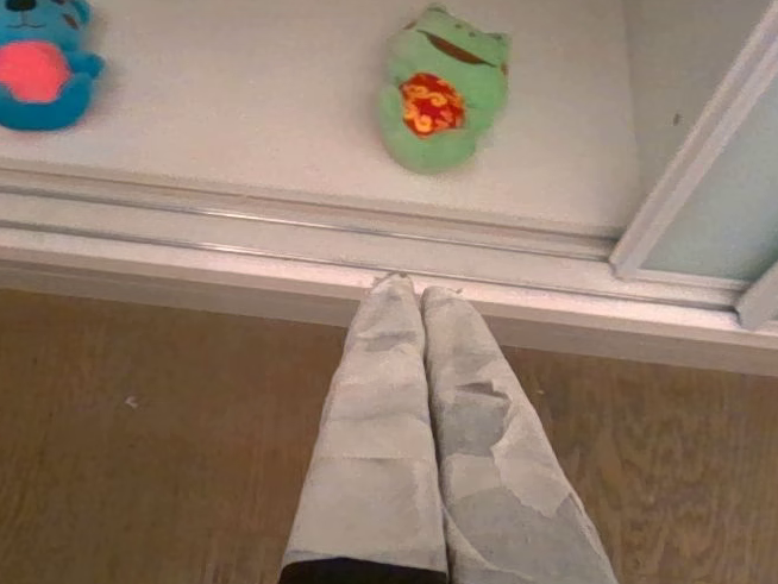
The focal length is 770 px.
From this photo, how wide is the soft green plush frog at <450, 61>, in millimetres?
I'd say 120 mm.
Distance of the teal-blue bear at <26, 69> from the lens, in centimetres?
Close to 75.3 cm.
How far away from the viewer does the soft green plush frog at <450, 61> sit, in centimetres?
Roughly 77.9 cm from the viewpoint.
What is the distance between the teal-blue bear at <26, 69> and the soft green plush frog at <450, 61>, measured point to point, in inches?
Close to 16.6 in.
